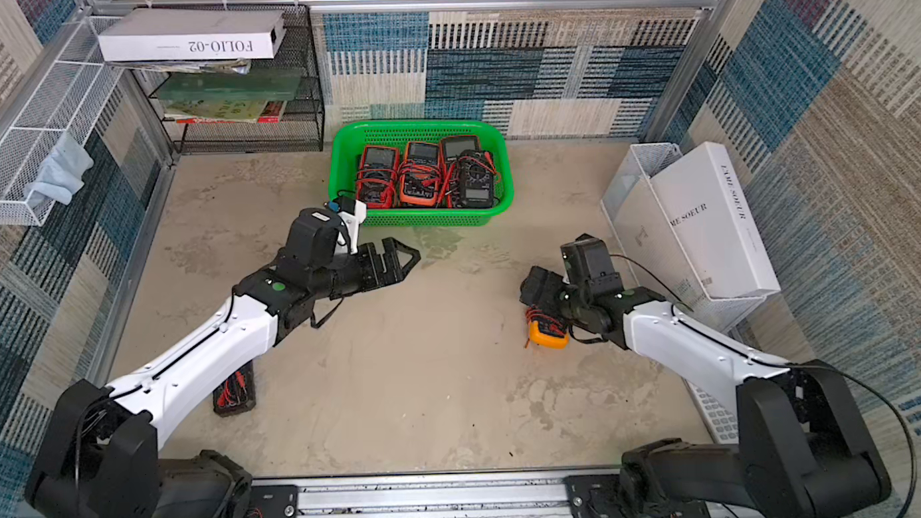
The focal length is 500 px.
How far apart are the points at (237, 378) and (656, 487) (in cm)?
62.7
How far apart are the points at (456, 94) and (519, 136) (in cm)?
21.8
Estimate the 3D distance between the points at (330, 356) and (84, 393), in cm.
50.9
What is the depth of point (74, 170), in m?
0.726
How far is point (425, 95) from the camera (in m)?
1.172
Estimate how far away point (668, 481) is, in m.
0.618
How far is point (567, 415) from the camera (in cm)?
84.0
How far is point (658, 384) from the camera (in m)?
0.871
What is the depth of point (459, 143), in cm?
109.0
